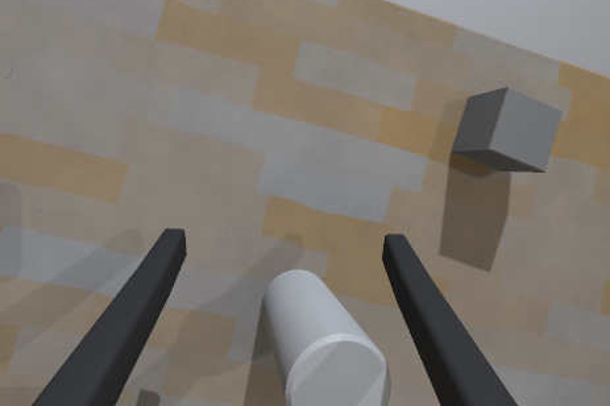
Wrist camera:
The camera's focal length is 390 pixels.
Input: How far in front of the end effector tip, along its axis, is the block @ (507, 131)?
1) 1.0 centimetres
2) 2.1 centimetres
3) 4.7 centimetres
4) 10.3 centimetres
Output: 3) 4.7 centimetres
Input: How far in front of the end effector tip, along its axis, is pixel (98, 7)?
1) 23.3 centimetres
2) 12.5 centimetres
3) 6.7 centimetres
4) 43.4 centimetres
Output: 3) 6.7 centimetres
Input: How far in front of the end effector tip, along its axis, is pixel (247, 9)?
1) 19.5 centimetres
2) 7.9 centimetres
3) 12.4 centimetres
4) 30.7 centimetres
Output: 2) 7.9 centimetres
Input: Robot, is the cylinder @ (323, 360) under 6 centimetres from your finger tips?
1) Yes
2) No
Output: 1) Yes
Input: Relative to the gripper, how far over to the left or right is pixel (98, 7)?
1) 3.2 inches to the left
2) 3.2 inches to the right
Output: 1) 3.2 inches to the left
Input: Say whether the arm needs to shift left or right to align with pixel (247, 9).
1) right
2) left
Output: 2) left
